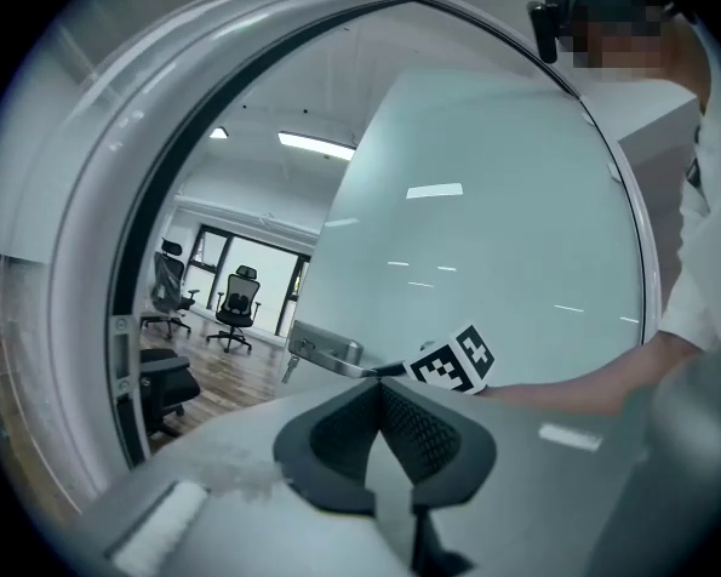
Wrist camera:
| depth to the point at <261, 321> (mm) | 3173 |
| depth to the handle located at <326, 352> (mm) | 340 |
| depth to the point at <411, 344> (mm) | 310 |
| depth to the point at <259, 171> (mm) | 2951 |
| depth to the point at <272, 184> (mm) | 2977 |
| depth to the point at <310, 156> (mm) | 2588 |
